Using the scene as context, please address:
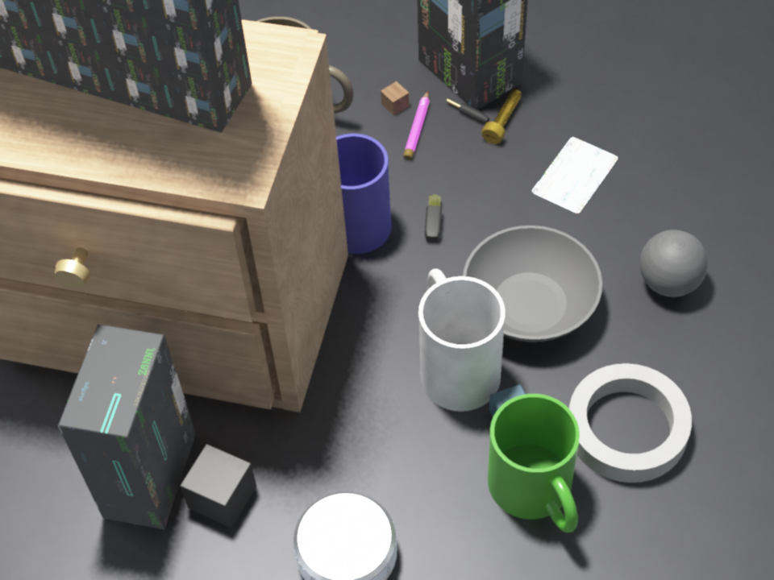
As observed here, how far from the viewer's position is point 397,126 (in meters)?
1.412

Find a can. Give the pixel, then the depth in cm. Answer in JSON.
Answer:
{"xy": [345, 539], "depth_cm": 111.0}

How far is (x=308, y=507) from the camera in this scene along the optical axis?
1131 mm

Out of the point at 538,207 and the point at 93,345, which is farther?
the point at 538,207

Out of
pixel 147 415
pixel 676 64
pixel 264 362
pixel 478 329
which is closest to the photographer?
pixel 147 415

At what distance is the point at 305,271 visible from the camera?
1.143 meters

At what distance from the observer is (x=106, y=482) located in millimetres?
1100

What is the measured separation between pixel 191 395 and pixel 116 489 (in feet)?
0.489

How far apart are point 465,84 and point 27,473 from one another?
0.588 meters

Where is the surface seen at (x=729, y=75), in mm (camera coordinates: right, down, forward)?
(365, -229, 1436)

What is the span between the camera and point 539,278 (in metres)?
1.290

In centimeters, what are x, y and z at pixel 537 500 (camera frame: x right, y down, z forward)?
(12.5, 17.6, 112.2)

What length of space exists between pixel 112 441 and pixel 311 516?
18.8 cm

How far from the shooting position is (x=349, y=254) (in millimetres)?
1319

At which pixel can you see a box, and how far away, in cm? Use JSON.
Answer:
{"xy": [129, 425], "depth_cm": 102.8}

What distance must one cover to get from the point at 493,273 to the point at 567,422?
212mm

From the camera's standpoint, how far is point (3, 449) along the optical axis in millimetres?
1209

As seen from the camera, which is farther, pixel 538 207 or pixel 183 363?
pixel 538 207

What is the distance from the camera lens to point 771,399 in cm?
121.0
